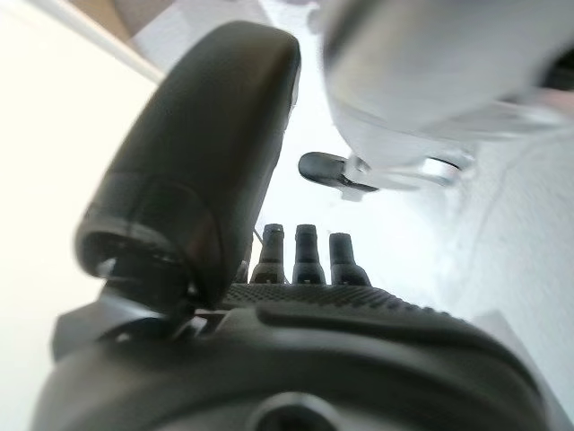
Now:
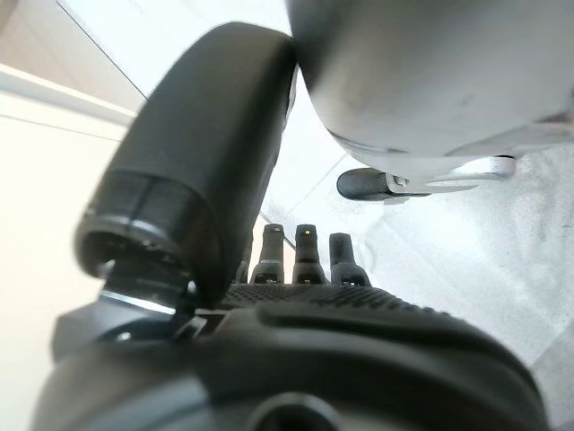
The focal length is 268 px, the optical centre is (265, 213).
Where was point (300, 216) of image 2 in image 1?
hidden
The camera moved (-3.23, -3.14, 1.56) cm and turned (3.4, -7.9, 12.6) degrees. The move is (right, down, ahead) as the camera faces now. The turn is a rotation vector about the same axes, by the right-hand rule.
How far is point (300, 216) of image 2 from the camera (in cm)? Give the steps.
In image 1: hidden, so can't triangulate
Depth by eye ≈ 70.3 cm
